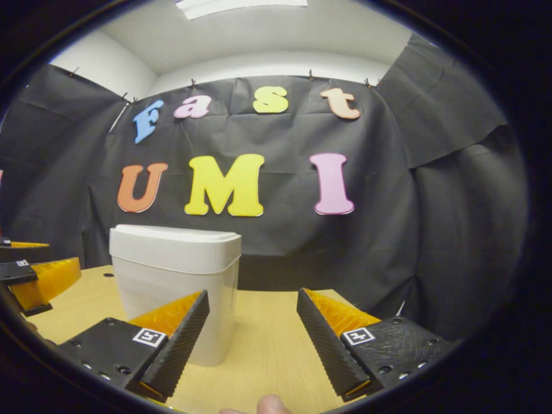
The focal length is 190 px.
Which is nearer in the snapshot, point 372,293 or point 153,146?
point 372,293

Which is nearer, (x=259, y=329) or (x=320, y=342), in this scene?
(x=320, y=342)

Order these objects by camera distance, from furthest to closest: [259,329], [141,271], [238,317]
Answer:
[238,317] → [259,329] → [141,271]

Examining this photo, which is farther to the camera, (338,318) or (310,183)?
(310,183)

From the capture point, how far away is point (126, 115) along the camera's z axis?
88.5cm

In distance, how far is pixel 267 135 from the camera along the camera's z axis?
2.706 ft

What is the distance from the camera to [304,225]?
2.362 ft

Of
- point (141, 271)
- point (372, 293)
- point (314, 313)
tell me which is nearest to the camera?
point (314, 313)

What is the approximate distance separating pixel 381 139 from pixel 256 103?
0.693 metres

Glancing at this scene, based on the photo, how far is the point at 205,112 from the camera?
2.845ft

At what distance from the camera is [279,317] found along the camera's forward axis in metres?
0.461

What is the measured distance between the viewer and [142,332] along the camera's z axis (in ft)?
0.174

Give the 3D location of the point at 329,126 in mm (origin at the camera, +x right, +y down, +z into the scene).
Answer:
(272, -445, 799)

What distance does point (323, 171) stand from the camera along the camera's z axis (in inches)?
29.73

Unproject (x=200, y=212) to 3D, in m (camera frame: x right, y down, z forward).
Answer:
(-0.327, 0.026, 0.754)

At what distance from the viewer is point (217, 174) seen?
0.781 meters

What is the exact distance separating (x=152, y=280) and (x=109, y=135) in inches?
55.92

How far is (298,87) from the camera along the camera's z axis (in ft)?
2.915

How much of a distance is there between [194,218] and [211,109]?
0.711m

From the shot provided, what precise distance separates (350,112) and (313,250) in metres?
0.802

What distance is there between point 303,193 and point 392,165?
485 mm

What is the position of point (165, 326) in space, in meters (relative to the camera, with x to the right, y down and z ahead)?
(-0.065, 0.083, 0.073)

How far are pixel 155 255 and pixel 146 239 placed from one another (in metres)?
0.025
